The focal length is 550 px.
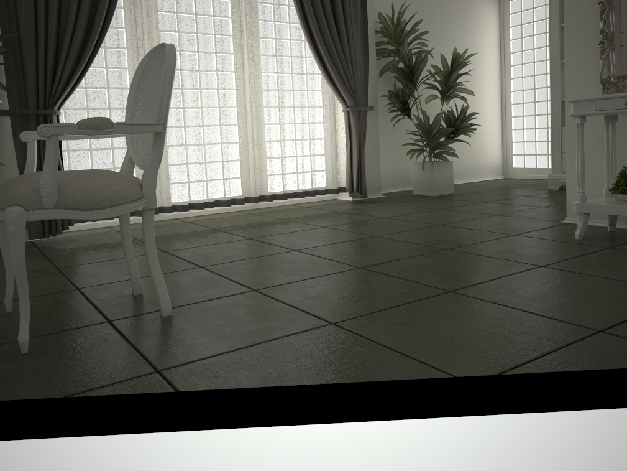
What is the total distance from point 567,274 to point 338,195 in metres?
3.65

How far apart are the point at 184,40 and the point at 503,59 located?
181 inches

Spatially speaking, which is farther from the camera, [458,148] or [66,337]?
[458,148]

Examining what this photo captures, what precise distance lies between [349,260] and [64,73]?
2.50 meters

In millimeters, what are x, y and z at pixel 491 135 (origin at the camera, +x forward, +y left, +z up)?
(7296, -2392, 1335)

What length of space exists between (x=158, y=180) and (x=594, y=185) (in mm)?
3450

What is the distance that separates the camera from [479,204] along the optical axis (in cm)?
491

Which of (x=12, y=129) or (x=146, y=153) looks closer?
(x=146, y=153)

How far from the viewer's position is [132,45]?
4.24 metres

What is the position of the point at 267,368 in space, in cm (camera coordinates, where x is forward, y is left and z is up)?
(159, 13, -37)

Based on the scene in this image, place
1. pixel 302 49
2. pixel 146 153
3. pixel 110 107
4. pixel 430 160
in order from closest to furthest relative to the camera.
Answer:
pixel 146 153 → pixel 110 107 → pixel 302 49 → pixel 430 160

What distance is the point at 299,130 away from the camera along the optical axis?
17.0ft

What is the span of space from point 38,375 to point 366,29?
4.65m

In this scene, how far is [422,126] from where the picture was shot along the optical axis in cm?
567

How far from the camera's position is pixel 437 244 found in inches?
127

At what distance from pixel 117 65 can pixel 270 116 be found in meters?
1.46

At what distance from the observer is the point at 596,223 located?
11.8 ft

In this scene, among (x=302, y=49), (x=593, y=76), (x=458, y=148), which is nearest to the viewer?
(x=593, y=76)

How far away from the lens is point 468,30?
6855 millimetres

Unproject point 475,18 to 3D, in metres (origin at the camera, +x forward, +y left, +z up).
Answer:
(6.89, -2.10, 2.81)

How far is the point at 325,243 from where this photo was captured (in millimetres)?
3419

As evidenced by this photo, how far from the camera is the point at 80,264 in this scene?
3173 millimetres

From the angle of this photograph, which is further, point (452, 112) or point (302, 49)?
point (452, 112)
